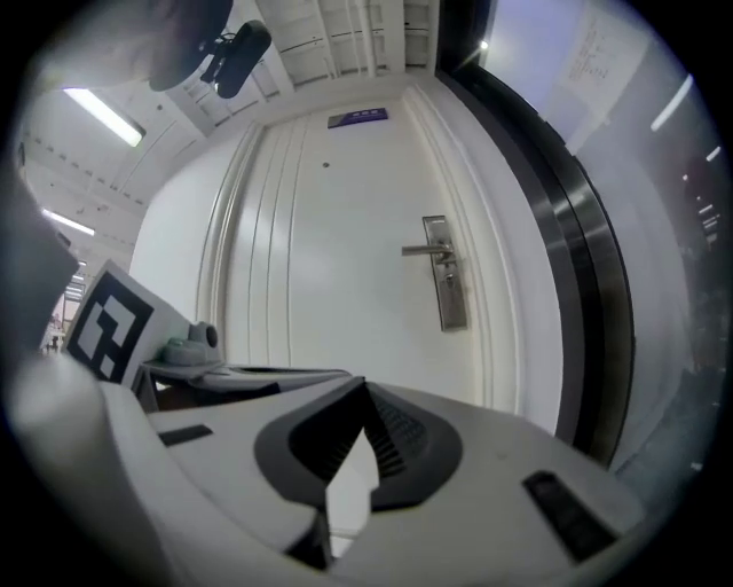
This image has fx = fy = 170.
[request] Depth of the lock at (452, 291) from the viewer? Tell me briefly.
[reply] 42.0 cm.
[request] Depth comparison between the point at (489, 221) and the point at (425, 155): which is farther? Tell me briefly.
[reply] The point at (425, 155) lies farther out.
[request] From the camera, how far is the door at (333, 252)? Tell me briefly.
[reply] That's 49.2 cm.
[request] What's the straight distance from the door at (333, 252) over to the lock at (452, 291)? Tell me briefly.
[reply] Roughly 34.6 cm in a straight line.
